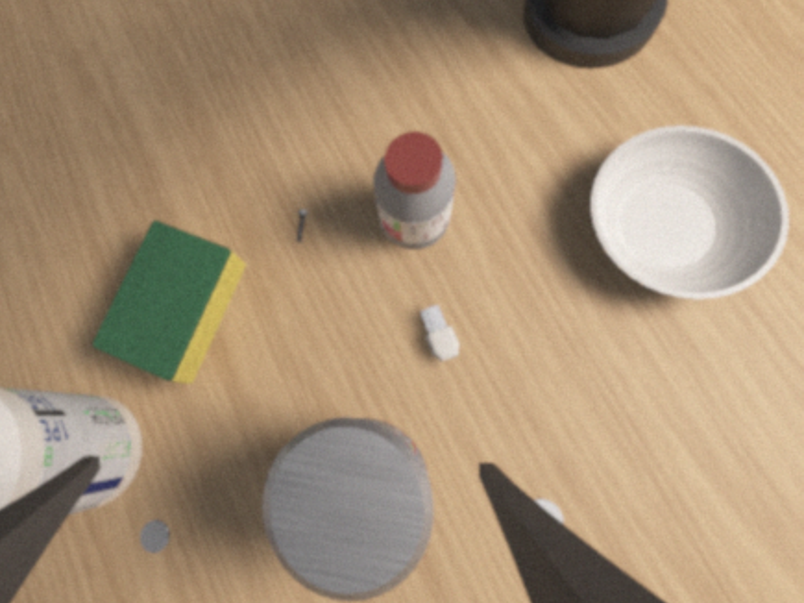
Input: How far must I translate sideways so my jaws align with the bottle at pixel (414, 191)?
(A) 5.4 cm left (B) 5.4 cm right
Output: B
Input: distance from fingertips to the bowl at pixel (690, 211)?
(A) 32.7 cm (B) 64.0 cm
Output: A
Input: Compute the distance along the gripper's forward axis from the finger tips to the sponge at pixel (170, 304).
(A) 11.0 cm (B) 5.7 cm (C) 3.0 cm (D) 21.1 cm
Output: D
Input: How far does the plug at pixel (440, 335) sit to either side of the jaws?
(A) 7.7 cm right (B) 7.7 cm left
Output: A
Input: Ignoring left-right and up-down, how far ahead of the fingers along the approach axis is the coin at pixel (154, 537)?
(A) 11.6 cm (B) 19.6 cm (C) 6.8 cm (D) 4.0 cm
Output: B
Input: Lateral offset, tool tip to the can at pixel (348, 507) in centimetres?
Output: 1.8 cm right
